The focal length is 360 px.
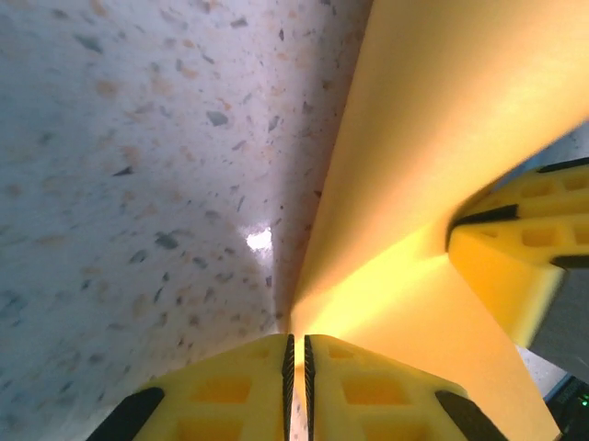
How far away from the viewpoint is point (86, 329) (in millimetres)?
69

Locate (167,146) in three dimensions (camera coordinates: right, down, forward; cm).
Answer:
(-2.3, -1.4, 6.6)

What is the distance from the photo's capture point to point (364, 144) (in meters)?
0.088

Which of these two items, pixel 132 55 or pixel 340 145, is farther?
pixel 340 145

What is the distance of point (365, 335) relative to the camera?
120 mm

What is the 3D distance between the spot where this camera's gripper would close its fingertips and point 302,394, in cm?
2.6

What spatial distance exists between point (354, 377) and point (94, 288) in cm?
5.2

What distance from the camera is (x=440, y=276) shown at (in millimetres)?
137

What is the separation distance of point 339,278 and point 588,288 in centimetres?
6.5

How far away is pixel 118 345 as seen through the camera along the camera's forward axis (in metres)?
0.074

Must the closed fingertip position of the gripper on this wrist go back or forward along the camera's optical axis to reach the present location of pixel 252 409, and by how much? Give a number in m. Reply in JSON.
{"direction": "back", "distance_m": 0.036}

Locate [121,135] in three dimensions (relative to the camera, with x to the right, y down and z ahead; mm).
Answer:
(-30, -15, 61)

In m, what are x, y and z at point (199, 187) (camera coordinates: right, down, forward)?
(-0.019, -0.007, 0.072)

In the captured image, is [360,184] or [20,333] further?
[360,184]

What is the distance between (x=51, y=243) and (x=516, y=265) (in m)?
0.115

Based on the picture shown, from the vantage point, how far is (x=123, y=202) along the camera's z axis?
6.5 cm

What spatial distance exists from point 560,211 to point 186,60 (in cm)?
12.0

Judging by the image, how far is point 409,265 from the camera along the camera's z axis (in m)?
0.124

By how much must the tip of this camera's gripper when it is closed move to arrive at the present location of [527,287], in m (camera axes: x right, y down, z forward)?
(0.066, -0.015, 0.009)

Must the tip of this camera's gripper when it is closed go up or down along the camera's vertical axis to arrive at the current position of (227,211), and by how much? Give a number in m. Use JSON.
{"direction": "up", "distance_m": 0.036}

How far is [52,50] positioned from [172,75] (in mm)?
18

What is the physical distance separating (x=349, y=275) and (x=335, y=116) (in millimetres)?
46

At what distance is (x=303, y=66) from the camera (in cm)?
7.6

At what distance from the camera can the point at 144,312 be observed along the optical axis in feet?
0.245
